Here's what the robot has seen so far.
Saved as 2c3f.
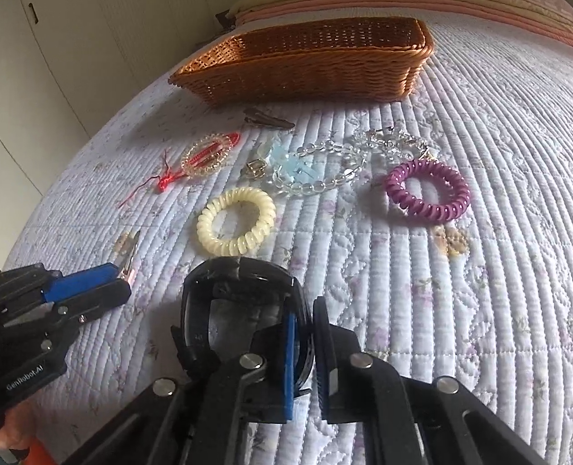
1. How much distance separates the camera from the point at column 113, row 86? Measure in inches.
41.5
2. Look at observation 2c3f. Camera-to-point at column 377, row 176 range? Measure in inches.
7.0
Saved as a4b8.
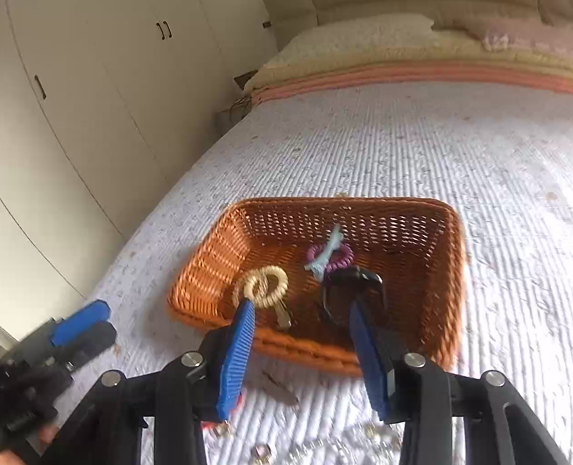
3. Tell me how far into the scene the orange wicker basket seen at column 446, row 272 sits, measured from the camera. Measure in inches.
8.2
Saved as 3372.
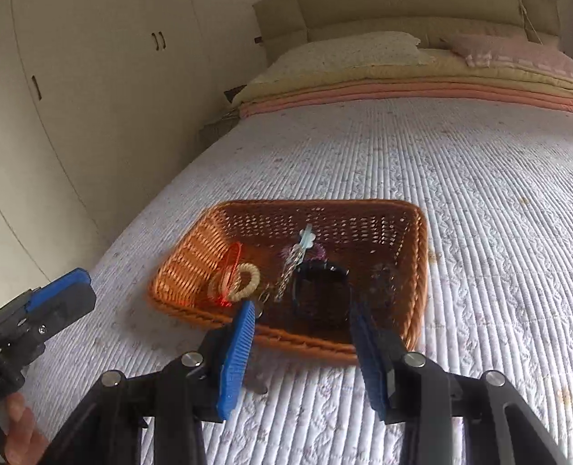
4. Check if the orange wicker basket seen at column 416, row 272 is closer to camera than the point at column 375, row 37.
Yes.
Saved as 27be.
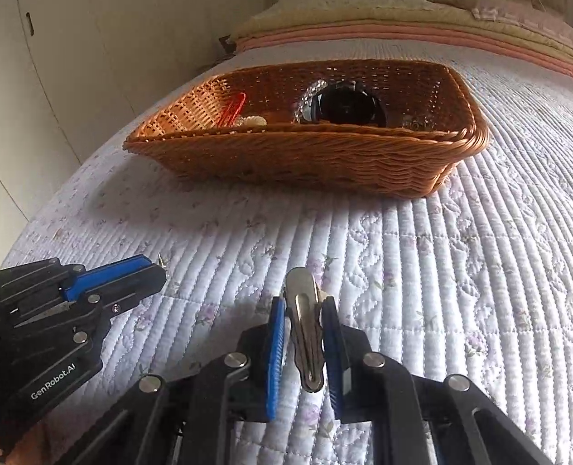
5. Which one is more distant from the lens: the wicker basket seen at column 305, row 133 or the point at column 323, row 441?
wicker basket seen at column 305, row 133
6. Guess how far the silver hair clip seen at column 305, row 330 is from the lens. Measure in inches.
4.7
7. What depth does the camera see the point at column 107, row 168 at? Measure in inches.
13.8
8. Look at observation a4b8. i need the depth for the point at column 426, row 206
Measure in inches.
10.4
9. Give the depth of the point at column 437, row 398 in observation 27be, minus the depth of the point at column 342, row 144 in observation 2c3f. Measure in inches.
-5.7
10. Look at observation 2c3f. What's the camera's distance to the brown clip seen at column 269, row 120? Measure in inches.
9.8
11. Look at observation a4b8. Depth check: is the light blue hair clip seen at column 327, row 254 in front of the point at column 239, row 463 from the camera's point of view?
No.
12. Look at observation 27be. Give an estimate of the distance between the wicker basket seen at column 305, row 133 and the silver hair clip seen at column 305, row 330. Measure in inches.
3.9
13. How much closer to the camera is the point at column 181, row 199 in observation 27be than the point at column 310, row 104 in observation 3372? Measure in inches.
31.2
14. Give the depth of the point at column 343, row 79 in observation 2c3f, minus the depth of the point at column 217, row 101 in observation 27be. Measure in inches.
-3.7
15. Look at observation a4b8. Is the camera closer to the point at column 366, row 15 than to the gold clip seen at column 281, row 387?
No.
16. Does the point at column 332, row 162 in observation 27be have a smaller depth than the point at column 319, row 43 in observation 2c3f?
Yes.
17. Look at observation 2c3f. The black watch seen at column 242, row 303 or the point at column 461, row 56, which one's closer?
black watch seen at column 242, row 303
